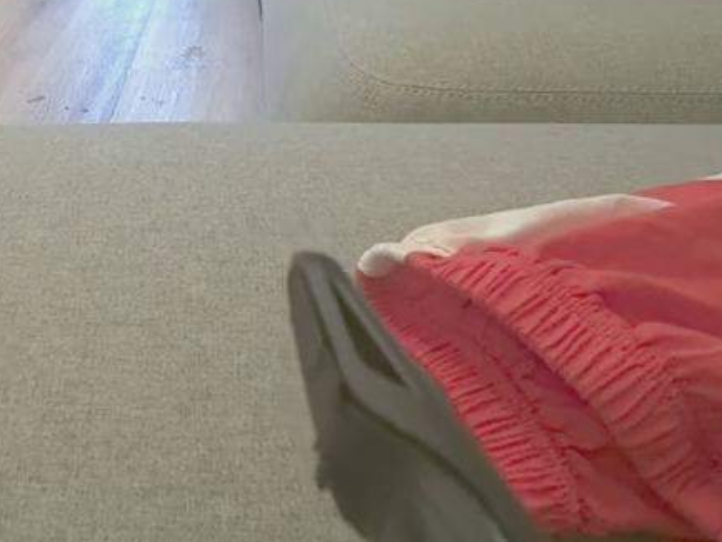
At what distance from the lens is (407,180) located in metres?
0.377

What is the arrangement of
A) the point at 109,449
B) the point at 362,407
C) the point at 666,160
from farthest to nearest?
1. the point at 666,160
2. the point at 109,449
3. the point at 362,407

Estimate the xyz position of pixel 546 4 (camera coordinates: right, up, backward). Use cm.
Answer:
(14.5, 21.7, -71.1)

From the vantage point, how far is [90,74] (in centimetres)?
148.7

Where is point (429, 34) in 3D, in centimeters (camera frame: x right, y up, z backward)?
(5.2, 18.6, -66.6)

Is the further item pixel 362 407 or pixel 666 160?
pixel 666 160

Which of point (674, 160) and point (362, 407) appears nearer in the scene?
point (362, 407)

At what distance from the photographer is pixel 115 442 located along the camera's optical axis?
226mm

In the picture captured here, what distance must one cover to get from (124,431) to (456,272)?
101mm

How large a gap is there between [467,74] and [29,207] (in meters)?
0.389

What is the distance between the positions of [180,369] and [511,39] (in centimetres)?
48.4

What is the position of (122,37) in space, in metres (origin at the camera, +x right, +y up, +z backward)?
(-0.503, 0.508, -1.687)

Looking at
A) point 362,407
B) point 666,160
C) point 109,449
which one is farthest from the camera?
point 666,160

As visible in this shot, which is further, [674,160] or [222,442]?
[674,160]

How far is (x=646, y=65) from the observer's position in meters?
0.655

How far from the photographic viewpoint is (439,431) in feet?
0.263

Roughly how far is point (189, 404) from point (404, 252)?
0.076m

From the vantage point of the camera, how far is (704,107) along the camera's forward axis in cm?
65.0

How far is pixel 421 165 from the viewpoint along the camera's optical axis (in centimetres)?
39.8

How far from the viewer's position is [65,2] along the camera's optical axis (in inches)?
73.94

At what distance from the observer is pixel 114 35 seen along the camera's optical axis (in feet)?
5.523

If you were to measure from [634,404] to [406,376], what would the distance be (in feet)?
0.426

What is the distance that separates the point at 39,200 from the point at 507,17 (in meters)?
0.462
